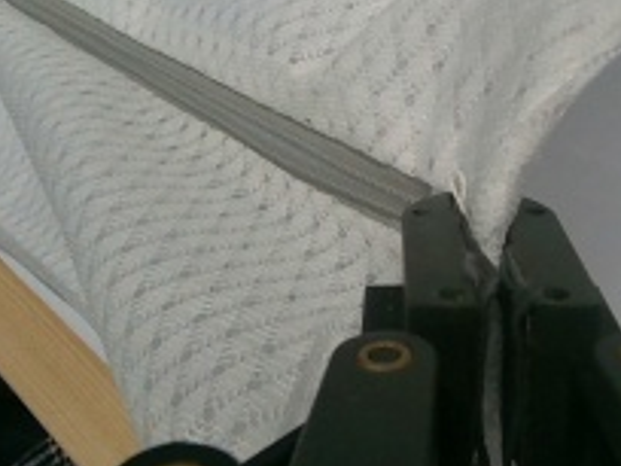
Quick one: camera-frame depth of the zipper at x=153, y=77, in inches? 8.3 inches.
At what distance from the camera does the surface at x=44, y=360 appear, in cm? 23.9 centimetres.
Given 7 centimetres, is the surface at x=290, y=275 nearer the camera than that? Nope.
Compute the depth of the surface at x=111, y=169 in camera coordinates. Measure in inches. 7.8 inches.
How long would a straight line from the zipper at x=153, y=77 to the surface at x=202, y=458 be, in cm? 16.8 centimetres.
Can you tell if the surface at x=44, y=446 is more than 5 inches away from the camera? Yep.
